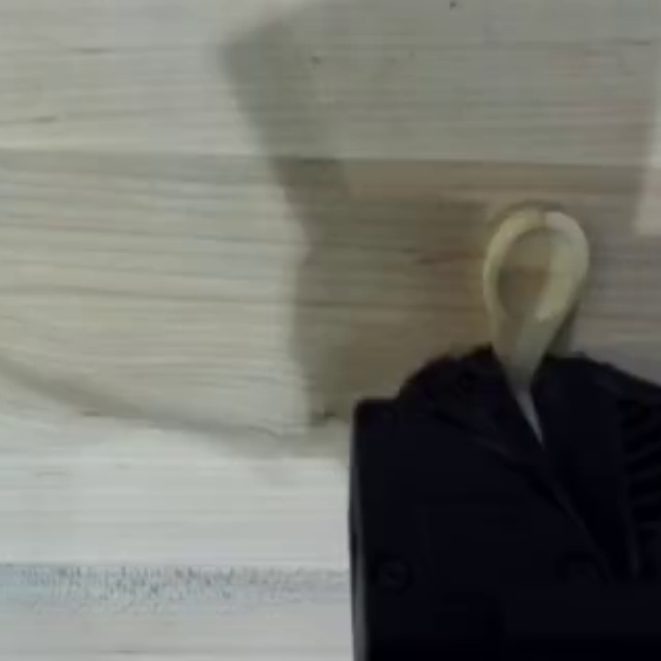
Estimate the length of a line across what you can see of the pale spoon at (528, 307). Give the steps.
Physical span ~ 2.5 cm
Opposite edges: (482, 289), (568, 323)
Span in the image = sqrt((568 - 482)**2 + (323 - 289)**2) = 92 px
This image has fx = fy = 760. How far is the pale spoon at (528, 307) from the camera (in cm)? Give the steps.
Depth = focal length * physical span / span in the image = 760 * 2.5 / 92 = 20.7 cm
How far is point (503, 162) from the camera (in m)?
0.179
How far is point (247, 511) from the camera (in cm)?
23.4
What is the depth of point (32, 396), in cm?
21.2
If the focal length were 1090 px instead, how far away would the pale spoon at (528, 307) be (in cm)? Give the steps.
Depth = focal length * physical span / span in the image = 1090 * 2.5 / 92 = 29.6 cm
